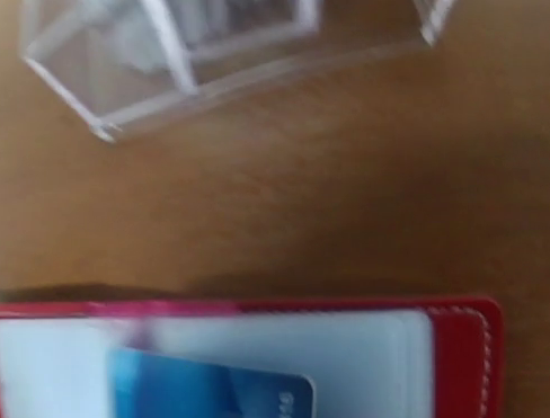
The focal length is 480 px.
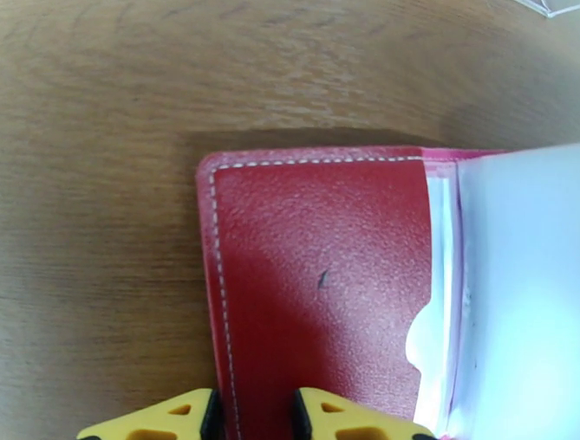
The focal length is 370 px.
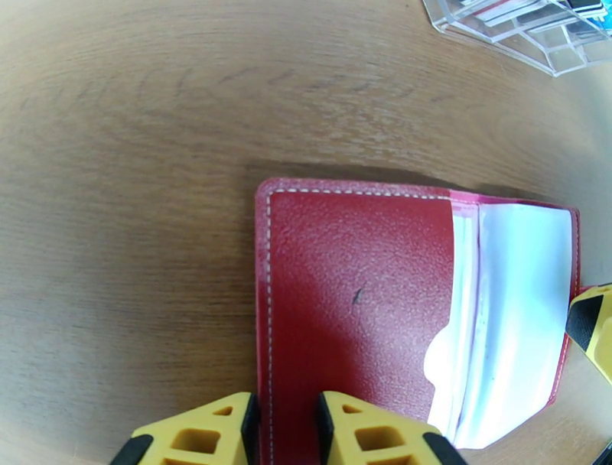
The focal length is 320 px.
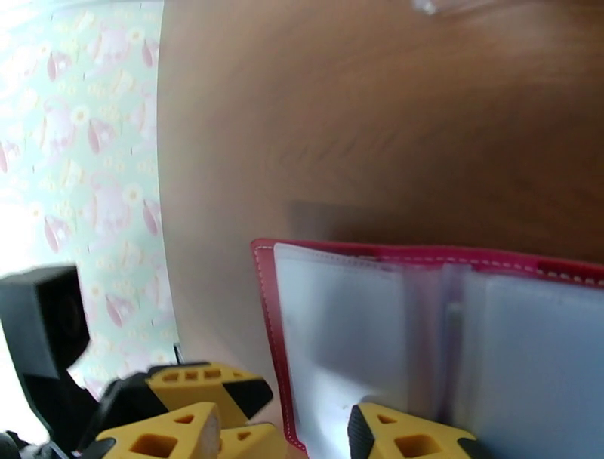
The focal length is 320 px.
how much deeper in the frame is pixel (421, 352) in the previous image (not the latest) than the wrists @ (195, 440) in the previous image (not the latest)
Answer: The additional distance from the camera to pixel (421, 352) in the previous image (not the latest), beyond the wrists @ (195, 440) in the previous image (not the latest), is 2.2 centimetres.
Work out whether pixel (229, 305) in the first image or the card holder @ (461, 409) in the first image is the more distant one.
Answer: Of the pair pixel (229, 305) in the first image and the card holder @ (461, 409) in the first image, the one farther out is pixel (229, 305) in the first image.
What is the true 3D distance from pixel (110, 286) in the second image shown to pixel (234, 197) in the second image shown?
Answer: The distance of pixel (110, 286) in the second image shown from pixel (234, 197) in the second image shown is about 3.9 centimetres.
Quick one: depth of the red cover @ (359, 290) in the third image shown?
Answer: The red cover @ (359, 290) in the third image shown is at a depth of 8.8 centimetres.
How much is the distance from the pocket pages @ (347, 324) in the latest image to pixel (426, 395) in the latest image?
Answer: In the real scene, the pocket pages @ (347, 324) in the latest image and pixel (426, 395) in the latest image are separated by 3.2 centimetres, point to point.
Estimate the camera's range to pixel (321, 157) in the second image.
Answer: The picture puts pixel (321, 157) in the second image at a depth of 8.6 centimetres.
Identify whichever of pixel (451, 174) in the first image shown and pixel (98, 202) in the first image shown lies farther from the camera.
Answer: Of pixel (451, 174) in the first image shown and pixel (98, 202) in the first image shown, the one farther from the camera is pixel (98, 202) in the first image shown.
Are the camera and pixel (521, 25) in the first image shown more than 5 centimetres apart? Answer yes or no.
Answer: yes
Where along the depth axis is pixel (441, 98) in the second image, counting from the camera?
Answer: The estimated depth of pixel (441, 98) in the second image from the camera is 10.4 centimetres.
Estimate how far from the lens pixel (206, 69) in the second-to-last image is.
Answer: The distance between the lens and pixel (206, 69) in the second-to-last image is 8.9 centimetres.
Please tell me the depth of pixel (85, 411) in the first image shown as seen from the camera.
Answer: The picture puts pixel (85, 411) in the first image shown at a depth of 11.2 centimetres.
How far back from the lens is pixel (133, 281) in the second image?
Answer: Pixel (133, 281) in the second image has a depth from the camera of 8.5 centimetres.
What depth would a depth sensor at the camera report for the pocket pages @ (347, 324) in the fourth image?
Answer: The range from the camera to the pocket pages @ (347, 324) in the fourth image is 9.1 centimetres.
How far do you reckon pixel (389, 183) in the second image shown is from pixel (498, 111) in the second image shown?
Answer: The direct distance between pixel (389, 183) in the second image shown and pixel (498, 111) in the second image shown works out to 6.2 centimetres.
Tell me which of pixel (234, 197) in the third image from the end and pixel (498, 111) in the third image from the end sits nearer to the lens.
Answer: Depth-wise, of pixel (234, 197) in the third image from the end and pixel (498, 111) in the third image from the end, the nearer is pixel (234, 197) in the third image from the end.
